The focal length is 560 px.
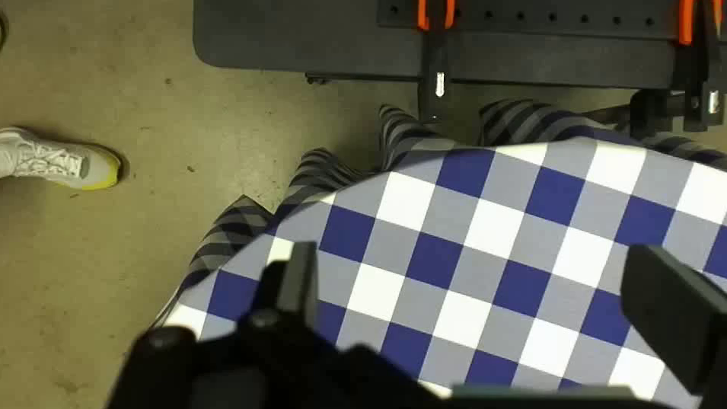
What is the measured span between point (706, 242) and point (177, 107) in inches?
46.82

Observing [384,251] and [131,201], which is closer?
[384,251]

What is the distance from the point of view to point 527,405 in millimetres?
95

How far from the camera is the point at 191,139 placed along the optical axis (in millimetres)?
1379

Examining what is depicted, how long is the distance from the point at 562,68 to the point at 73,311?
136.8cm

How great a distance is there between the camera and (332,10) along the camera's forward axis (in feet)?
1.582

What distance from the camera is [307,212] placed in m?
0.511

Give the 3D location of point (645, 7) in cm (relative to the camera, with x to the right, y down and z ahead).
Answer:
(23.6, -16.5, 46.7)

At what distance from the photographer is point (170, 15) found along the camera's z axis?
1340 millimetres

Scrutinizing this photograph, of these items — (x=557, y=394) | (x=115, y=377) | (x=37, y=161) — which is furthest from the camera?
(x=115, y=377)

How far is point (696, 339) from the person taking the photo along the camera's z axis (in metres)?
0.128

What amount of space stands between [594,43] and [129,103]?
1186mm

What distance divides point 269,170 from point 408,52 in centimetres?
93.7

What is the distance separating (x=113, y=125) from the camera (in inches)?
54.19

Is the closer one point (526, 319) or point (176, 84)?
point (526, 319)

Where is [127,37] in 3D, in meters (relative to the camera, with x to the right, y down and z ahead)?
(-0.570, -0.404, 1.347)

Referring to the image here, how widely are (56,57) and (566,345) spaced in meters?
1.347

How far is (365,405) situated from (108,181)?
1417mm

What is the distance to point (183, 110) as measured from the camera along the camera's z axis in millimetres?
1371

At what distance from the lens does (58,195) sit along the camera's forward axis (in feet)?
4.569

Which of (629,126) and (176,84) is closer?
(629,126)

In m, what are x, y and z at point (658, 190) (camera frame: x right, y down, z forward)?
(0.261, -0.013, 0.497)

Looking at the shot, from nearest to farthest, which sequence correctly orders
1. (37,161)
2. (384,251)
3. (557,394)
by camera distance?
(557,394) < (384,251) < (37,161)
